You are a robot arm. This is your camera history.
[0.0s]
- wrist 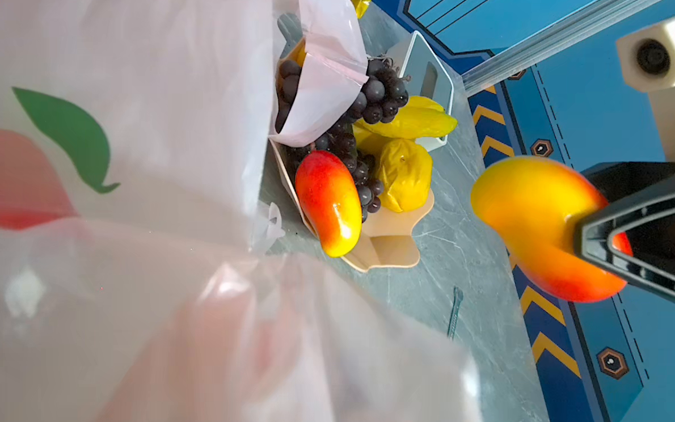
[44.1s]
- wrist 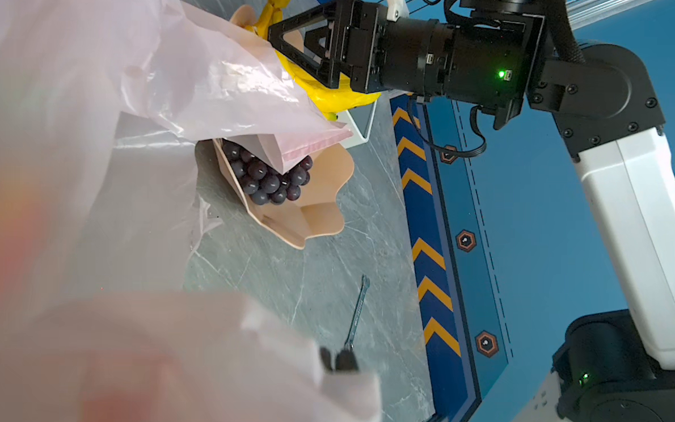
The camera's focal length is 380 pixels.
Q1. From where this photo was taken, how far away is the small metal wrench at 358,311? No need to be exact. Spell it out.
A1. fifty-nine centimetres

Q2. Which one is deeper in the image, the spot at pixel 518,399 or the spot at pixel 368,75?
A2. the spot at pixel 518,399

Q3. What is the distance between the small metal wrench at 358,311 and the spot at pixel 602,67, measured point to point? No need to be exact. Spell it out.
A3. forty-four centimetres

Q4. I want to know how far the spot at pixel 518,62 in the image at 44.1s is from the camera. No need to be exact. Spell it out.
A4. twenty-seven centimetres

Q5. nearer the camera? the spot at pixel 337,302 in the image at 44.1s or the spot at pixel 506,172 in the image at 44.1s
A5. the spot at pixel 337,302 in the image at 44.1s

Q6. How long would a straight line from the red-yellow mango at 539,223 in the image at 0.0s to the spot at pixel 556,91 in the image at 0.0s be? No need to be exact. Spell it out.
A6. eighty centimetres

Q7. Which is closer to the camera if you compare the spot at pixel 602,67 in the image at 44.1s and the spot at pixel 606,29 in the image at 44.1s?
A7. the spot at pixel 602,67 in the image at 44.1s

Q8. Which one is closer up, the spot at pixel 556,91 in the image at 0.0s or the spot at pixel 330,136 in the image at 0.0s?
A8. the spot at pixel 330,136 in the image at 0.0s

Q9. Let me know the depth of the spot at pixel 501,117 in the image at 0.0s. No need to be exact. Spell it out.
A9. ninety-one centimetres

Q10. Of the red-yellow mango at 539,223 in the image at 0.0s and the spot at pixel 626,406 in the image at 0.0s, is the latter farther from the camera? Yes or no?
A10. yes

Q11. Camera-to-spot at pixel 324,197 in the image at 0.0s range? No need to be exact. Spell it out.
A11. thirty centimetres

